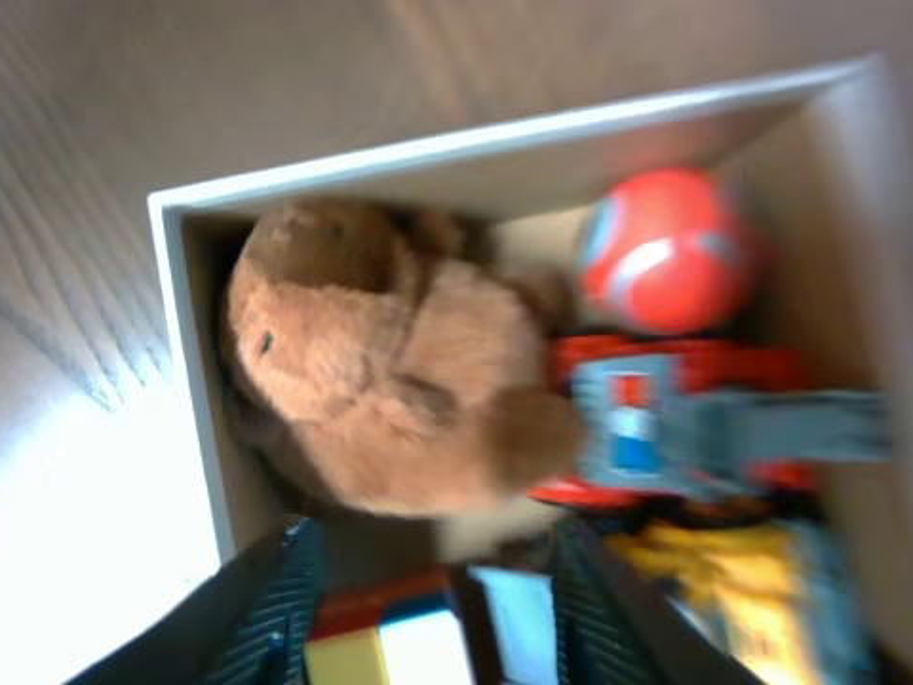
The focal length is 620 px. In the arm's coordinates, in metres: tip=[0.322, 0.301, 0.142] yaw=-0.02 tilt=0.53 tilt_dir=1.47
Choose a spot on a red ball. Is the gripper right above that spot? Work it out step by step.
Red ball: at (670, 255)
Spot straight below the gripper: (417, 492)
Gap right in the picture: about 0.078 m
Gap up in the picture: about 0.071 m
Picture right, in the arm's axes = (cos(yaw), sin(yaw)) = (cos(-0.02), sin(-0.02)) = (1.000, -0.020)
Picture up, in the arm's axes = (-sin(yaw), cos(yaw)) = (0.020, 1.000)
Move = gap right * picture right + gap up * picture up = 0.078 * (1.000, -0.020) + 0.071 * (0.020, 1.000) = (0.079, 0.069) m
New position = tip + move = (0.322, 0.301) + (0.079, 0.069) = (0.401, 0.370) m
Distance to move = sqrt(0.079^2 + 0.069^2) = 0.105 m
Lined up (within 0.02 m)? 0.105 >= 0.02, so no
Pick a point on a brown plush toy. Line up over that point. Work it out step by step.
Brown plush toy: at (387, 341)
Spot straight below the gripper: (417, 492)
Gap right in the picture: about -0.009 m
Gap up in the picture: about 0.042 m
Picture right, in the arm's axes = (cos(yaw), sin(yaw)) = (cos(-0.02), sin(-0.02)) = (1.000, -0.020)
Picture up, in the arm's axes = (-sin(yaw), cos(yaw)) = (0.020, 1.000)
Move = gap right * picture right + gap up * picture up = -0.009 * (1.000, -0.020) + 0.042 * (0.020, 1.000) = (-0.008, 0.042) m
New position = tip + move = (0.322, 0.301) + (-0.008, 0.042) = (0.314, 0.343) m
Distance to move = sqrt((-0.008)^2 + 0.042^2) = 0.043 m
Already lined up (within 0.02 m)? 0.043 >= 0.02, so no
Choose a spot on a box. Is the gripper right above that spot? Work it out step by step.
Box: at (902, 516)
Spot straight below the gripper: (417, 492)
Gap right in the picture: about 0.136 m
Gap up in the picture: about -0.006 m
Picture right, in the arm's axes = (cos(yaw), sin(yaw)) = (cos(-0.02), sin(-0.02)) = (1.000, -0.020)
Picture up, in the arm's axes = (-sin(yaw), cos(yaw)) = (0.020, 1.000)
Move = gap right * picture right + gap up * picture up = 0.136 * (1.000, -0.020) + (-0.006) * (0.020, 1.000) = (0.136, -0.009) m
New position = tip + move = (0.322, 0.301) + (0.136, -0.009) = (0.458, 0.292) m
Distance to move = sqrt(0.136^2 + (-0.009)^2) = 0.136 m
Lined up (within 0.02 m)? 0.136 >= 0.02, so no
